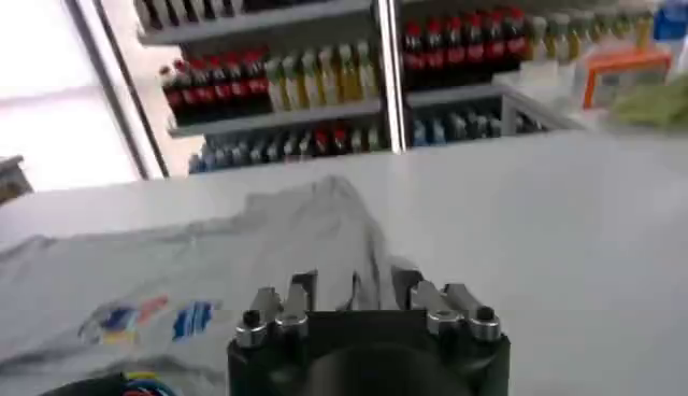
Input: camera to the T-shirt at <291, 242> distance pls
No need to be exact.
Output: 45cm.
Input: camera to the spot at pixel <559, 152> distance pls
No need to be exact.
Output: 57cm.
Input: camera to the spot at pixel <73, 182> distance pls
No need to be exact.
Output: 236cm.
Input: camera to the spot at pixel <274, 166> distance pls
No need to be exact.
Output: 70cm.
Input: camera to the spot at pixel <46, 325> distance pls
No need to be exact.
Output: 38cm.
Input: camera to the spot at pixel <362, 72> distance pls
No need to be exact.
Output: 132cm.
